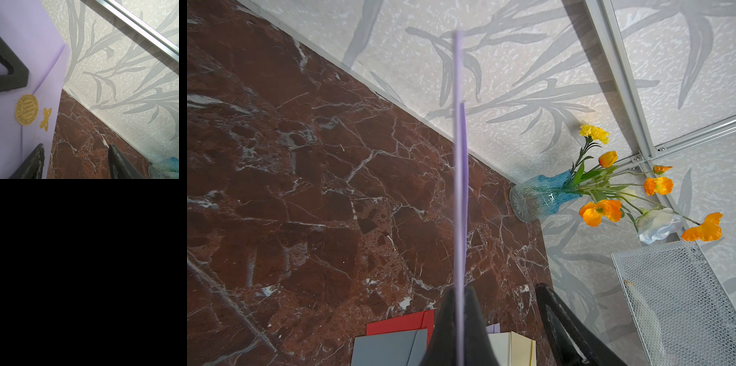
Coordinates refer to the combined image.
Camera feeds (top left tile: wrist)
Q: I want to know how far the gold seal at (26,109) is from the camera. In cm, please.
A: 8.9
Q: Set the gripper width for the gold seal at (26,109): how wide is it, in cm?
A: 2.2
